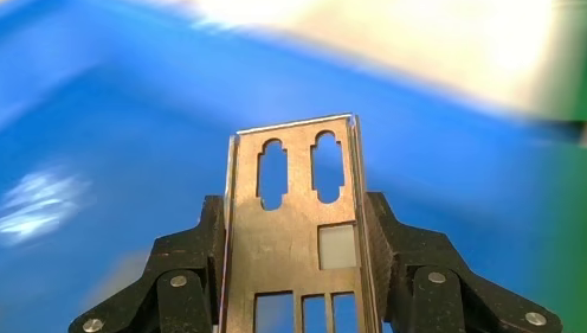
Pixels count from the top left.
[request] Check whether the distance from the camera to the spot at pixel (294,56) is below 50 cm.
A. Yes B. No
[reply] A
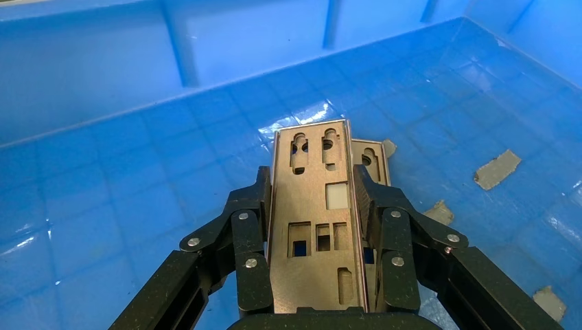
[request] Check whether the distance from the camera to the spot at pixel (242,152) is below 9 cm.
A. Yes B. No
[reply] B
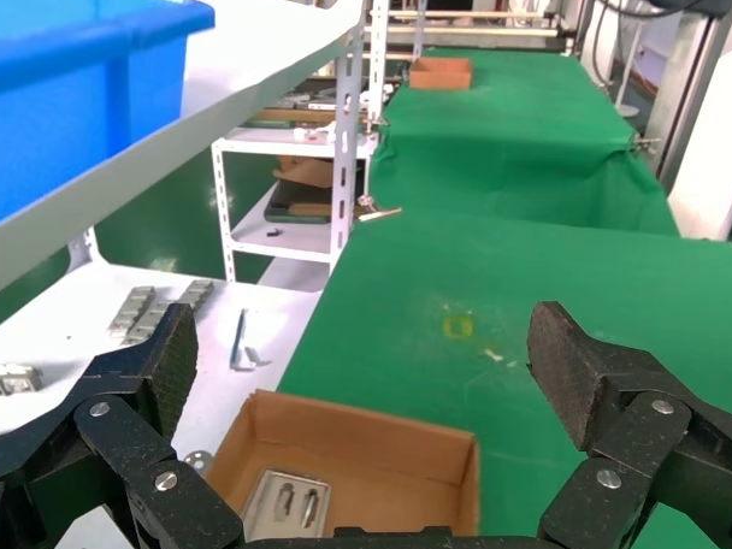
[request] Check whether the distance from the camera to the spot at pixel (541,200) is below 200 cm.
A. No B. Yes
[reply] B
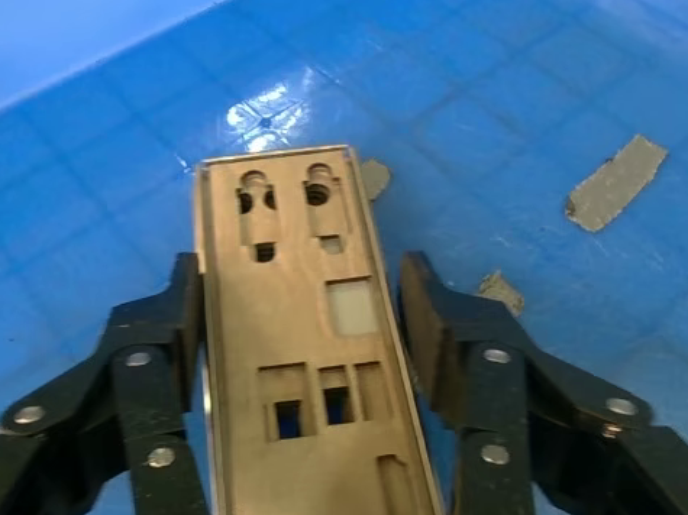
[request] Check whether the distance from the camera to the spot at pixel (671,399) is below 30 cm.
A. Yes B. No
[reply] A
